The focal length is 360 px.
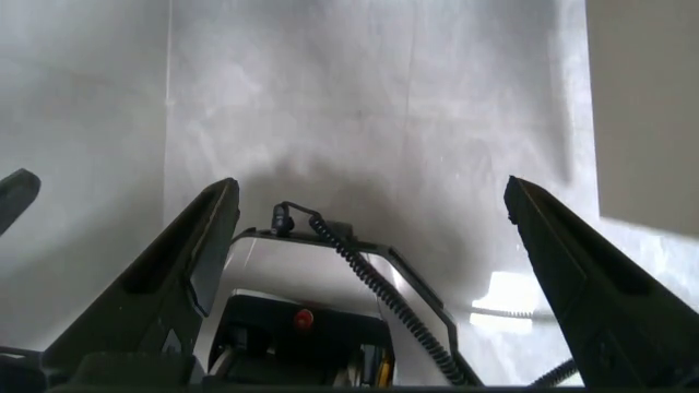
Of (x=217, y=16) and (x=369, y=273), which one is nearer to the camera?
(x=369, y=273)

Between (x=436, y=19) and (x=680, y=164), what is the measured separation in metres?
0.493

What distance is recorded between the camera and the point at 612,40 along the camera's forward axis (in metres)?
0.486

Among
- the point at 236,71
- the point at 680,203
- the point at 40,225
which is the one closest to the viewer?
the point at 680,203

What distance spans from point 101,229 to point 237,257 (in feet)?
1.162

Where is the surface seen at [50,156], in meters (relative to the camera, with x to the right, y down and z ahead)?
(-0.501, -0.066, 0.595)

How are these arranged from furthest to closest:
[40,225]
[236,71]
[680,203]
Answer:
[236,71] > [40,225] > [680,203]

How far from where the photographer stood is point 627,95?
0.460 metres

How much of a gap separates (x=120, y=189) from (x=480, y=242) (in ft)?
2.439

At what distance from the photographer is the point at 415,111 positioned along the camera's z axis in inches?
28.56

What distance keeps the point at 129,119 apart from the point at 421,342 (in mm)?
710

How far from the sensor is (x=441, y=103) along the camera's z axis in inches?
28.08

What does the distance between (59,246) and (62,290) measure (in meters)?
0.085

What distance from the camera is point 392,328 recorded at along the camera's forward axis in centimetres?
51.3

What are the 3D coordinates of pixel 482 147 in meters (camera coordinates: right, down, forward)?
(0.259, -0.094, 0.699)

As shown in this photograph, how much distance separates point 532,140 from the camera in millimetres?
678

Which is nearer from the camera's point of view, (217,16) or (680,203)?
(680,203)

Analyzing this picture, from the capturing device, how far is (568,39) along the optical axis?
0.657 meters

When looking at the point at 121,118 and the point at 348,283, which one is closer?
the point at 348,283

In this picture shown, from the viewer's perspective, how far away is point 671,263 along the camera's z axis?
24.85 inches

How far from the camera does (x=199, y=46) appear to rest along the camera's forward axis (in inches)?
32.41

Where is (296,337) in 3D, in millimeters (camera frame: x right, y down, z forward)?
(-78, 209, 526)

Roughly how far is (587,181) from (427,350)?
438mm
